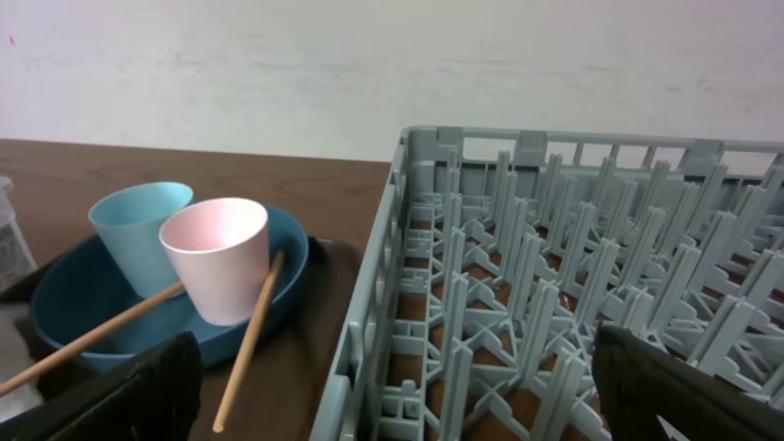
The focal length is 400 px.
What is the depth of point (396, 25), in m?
0.53
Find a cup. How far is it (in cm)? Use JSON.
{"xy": [216, 233], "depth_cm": 32.8}
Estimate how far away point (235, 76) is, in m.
0.59
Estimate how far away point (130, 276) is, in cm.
32.6
